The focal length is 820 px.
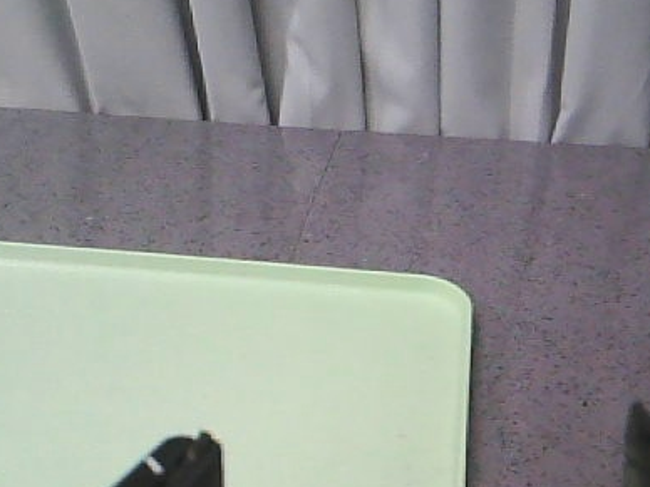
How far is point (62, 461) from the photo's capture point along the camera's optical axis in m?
0.41

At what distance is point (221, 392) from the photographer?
444mm

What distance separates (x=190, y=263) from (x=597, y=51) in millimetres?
380

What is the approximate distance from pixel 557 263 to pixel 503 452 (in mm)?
189

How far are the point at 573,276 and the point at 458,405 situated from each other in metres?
0.16

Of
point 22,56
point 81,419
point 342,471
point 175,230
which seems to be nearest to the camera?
point 342,471

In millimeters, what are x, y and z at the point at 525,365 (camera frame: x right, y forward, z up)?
(113, 459, -69)

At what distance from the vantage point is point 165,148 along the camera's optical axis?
2.383 ft

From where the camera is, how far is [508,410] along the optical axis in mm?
426

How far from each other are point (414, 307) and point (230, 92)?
0.34 meters

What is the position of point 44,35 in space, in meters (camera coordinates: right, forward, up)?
(-0.246, 0.765, 0.183)

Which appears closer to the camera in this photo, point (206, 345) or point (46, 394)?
point (46, 394)

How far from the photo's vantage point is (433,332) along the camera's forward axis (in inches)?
19.05

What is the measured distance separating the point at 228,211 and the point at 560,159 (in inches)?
11.30

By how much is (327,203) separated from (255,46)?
0.19 meters

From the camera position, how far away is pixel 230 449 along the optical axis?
0.41 m

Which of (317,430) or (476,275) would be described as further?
(476,275)

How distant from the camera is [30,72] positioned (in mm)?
788

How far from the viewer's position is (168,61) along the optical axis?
755 mm

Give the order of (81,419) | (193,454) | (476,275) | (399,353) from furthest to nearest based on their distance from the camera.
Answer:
1. (476,275)
2. (399,353)
3. (81,419)
4. (193,454)

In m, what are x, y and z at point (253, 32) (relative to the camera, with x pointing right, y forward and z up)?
(-0.062, 0.741, 0.185)

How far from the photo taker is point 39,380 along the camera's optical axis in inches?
17.99

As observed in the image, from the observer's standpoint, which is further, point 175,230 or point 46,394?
point 175,230
